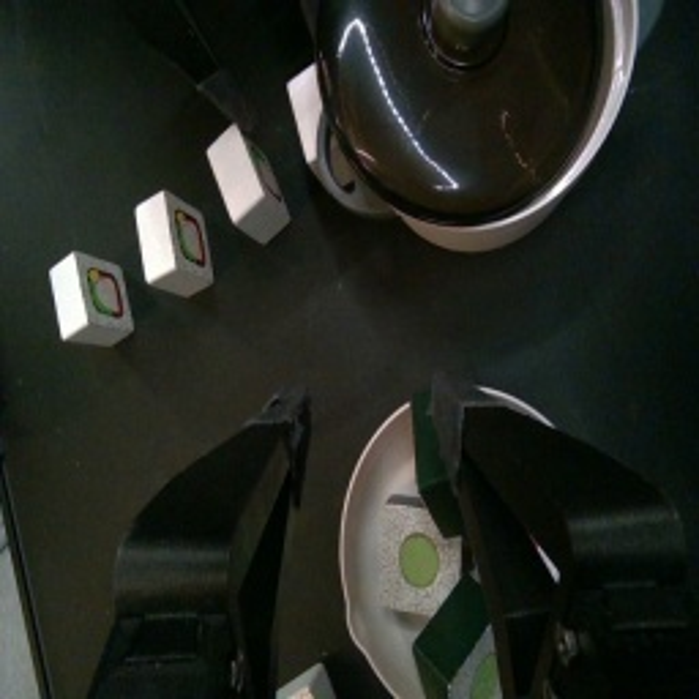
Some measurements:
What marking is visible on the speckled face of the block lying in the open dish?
The speckled face bears a solid green oval.
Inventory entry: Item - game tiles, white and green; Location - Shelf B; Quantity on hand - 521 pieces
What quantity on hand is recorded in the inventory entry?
521 pieces
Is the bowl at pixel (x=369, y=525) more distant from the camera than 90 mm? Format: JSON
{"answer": true}
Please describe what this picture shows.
A black two-fingered gripper is positioned above a dark surface holding a lidded pot, a pale dish containing green and white blocks, and several white blocks standing in a row.
